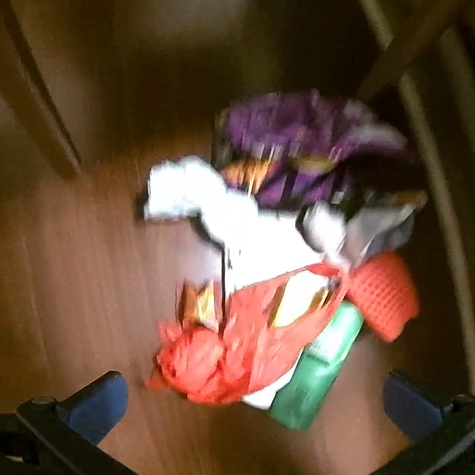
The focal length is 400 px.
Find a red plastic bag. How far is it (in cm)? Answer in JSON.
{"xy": [213, 367], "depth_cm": 37.8}
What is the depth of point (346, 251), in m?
0.431
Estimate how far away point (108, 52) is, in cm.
42.4
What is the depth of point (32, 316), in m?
0.394
